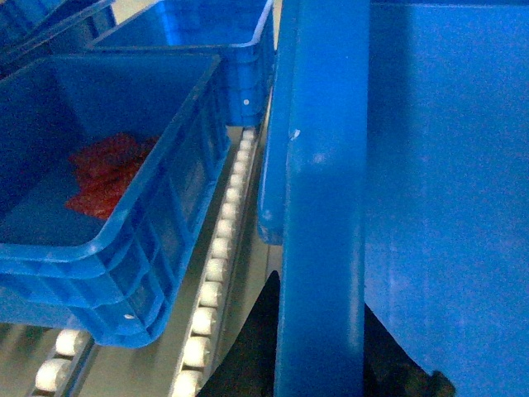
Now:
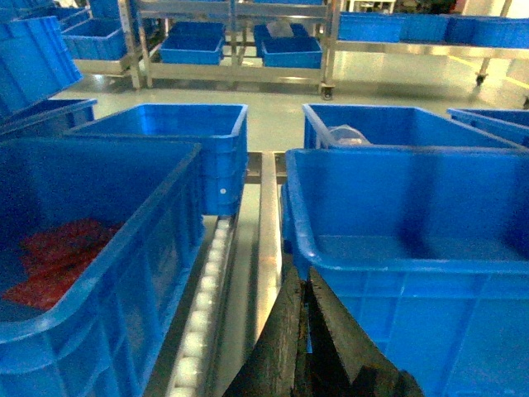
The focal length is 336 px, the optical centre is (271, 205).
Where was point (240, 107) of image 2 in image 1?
[265, 1]
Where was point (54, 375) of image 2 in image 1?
[108, 280]
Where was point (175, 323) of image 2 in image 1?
[206, 229]
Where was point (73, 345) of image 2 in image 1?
[117, 260]
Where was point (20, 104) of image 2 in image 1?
[39, 13]
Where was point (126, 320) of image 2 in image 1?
[160, 235]
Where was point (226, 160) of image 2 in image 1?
[247, 70]
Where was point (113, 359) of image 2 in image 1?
[152, 264]
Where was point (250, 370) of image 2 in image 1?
on the gripper
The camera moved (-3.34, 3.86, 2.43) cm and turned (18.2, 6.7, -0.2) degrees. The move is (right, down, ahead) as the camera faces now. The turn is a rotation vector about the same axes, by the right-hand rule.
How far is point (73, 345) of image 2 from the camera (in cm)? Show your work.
Same point in image 1: (117, 260)
Lens distortion: small
With the camera's turn undone = (117, 260) rotated by (-18.2, -6.7, 0.2) degrees = (44, 388)
Disparity in y = 388 - 345 = 43 px
Pixels from centre = 388 - 205 = 183 px
Depth = (focal length * move down - pixels from centre * move ahead) / disparity = (336 * 3.86 - 183 * 2.43) / 43 = (1296.96 - 444.69) / 43 = 852.27 / 43 = 19.8 cm
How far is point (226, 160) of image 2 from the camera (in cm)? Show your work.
Same point in image 1: (247, 70)
Lens distortion: small
With the camera's turn undone = (247, 70) rotated by (-18.2, -6.7, 0.2) degrees = (210, 182)
Disparity in y = 182 - 160 = 22 px
Pixels from centre = 182 - 205 = -23 px
Depth = (focal length * move down - pixels from centre * move ahead) / disparity = (336 * 3.86 - (-23) * 2.43) / 22 = (1296.96 - (-55.89)) / 22 = 1352.85 / 22 = 61.5 cm
